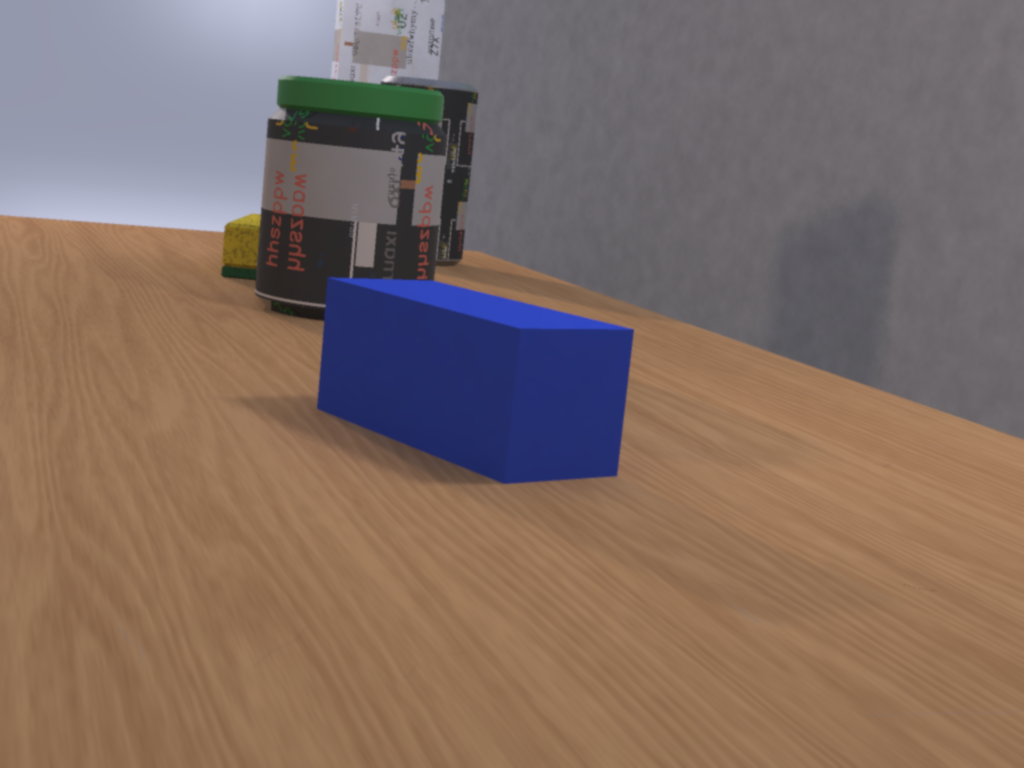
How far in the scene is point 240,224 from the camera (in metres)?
0.828

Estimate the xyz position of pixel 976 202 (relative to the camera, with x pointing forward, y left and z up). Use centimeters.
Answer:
(340.8, -103.1, 40.3)

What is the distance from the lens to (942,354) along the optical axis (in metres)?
3.492

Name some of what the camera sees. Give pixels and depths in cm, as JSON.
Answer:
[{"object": "block", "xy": [476, 378], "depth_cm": 41.7}]

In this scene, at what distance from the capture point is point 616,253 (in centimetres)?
464.9

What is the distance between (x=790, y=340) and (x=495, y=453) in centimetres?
361.3

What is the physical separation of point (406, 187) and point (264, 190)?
6.9 centimetres

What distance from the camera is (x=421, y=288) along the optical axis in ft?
1.560

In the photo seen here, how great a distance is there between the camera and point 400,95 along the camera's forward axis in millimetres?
683

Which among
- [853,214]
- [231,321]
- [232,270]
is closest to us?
[231,321]

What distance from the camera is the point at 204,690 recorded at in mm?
243

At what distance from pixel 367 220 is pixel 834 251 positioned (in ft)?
10.668

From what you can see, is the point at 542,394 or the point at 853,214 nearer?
the point at 542,394

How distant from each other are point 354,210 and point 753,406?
209 mm

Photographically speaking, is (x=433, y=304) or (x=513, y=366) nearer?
(x=513, y=366)

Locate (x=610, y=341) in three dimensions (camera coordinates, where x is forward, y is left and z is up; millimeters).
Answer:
(421, -27, 12)

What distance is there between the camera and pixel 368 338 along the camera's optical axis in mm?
461

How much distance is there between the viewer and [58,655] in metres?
0.252
